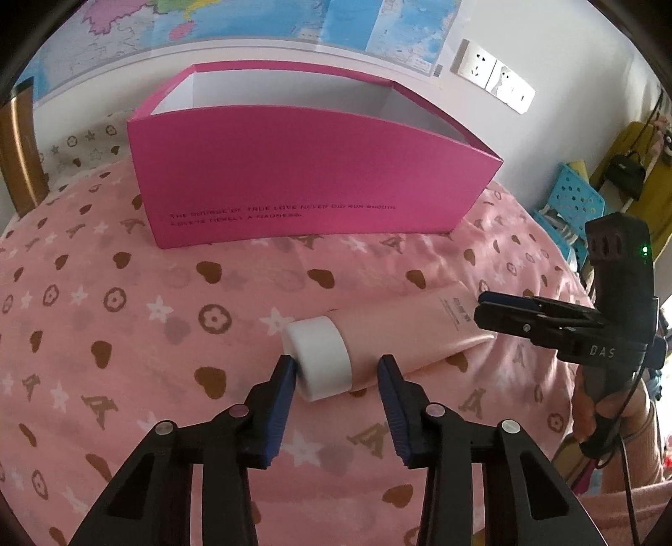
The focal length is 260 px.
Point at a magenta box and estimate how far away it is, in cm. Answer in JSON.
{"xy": [241, 148], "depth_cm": 12.4}
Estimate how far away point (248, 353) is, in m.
0.139
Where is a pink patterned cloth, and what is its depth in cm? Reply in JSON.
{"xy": [122, 334], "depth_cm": 11.9}
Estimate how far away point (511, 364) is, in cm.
17.6
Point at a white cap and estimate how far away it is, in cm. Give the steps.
Position in the image: (313, 342)
Endpoints: (306, 319), (329, 396)
Size in pixels = sqrt((329 - 306)**2 + (396 - 319)**2) = 80 px
Physical size ~ 3.9 cm
Distance = focal length * physical size / size in pixels = 260 * 3.9 / 80 = 12.7 cm
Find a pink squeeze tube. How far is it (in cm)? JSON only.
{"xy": [337, 349], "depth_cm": 11.7}
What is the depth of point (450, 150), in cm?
16.2
